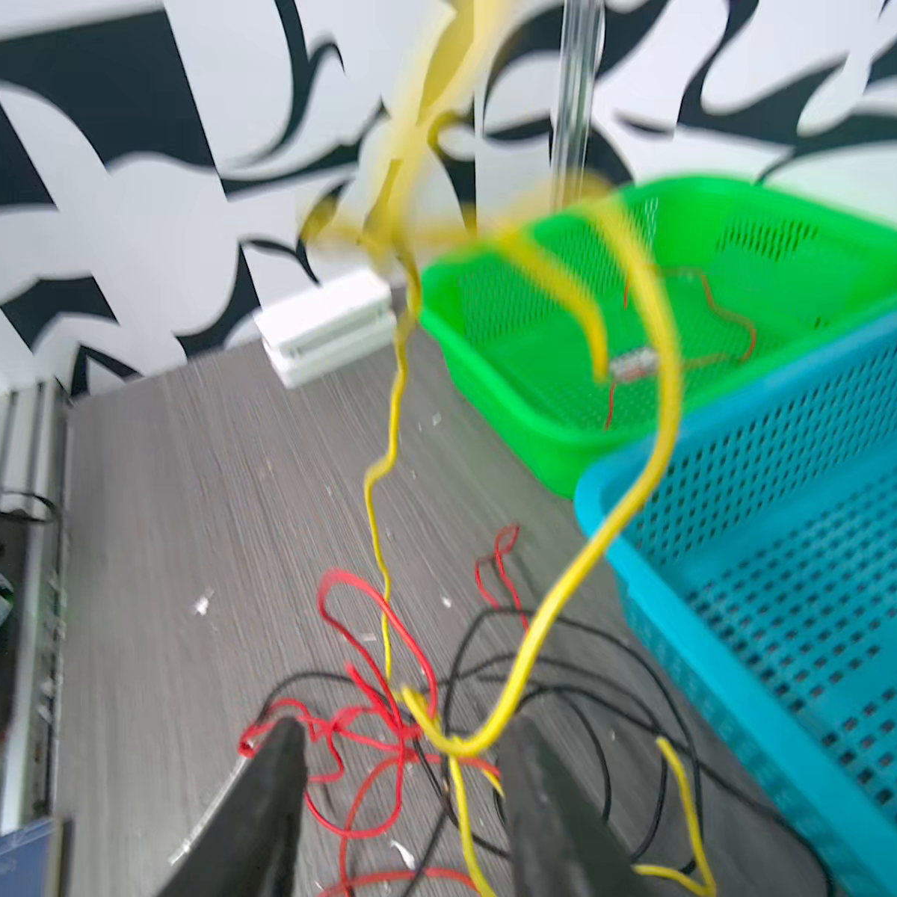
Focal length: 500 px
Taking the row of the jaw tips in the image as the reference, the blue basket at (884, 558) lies above it.
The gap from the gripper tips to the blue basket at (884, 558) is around 37cm.
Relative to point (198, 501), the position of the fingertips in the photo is lower.
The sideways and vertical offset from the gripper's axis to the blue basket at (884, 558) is 30cm right and 11cm down.
